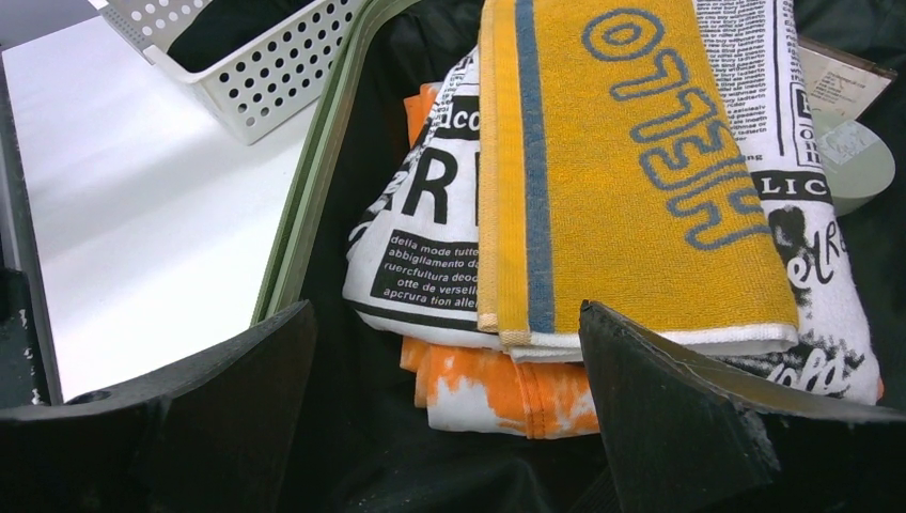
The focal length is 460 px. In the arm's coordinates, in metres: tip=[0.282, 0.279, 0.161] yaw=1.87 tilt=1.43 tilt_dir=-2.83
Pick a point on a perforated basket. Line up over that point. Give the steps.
Perforated basket: pixel (259, 86)
Where the gripper would land: (456, 387)
Error right in the picture ≈ -0.159 m
Error up in the picture ≈ 0.247 m
Picture right, in the arm's axes = (cos(yaw), sin(yaw)) = (cos(1.87), sin(1.87)) = (-0.295, 0.956)
Picture up, in the arm's axes = (-sin(yaw), cos(yaw)) = (-0.956, -0.295)
Move = error right × picture right + error up × picture up = -0.159 × (-0.295, 0.956) + 0.247 × (-0.956, -0.295) = (-0.189, -0.225) m
Goal = tip + move = (0.282, 0.279) + (-0.189, -0.225) = (0.093, 0.054) m
Distance to move = √((-0.189)² + (-0.225)²) = 0.294 m
Lined up before the move (within 0.02 m)? 0.294 ≥ 0.02, so no
